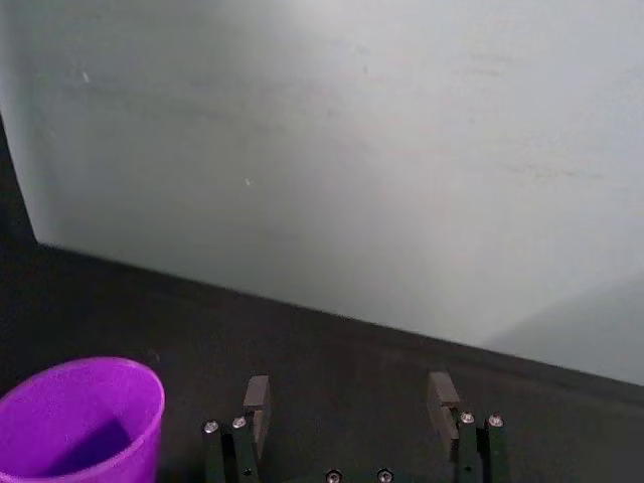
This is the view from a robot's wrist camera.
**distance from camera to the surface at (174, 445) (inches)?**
10.4 in

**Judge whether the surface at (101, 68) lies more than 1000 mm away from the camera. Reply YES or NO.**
NO

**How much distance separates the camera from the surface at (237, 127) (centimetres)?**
67.8 cm

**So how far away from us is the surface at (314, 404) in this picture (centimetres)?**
30.6 cm

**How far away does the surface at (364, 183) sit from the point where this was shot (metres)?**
0.662 m

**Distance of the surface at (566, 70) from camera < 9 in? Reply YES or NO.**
NO

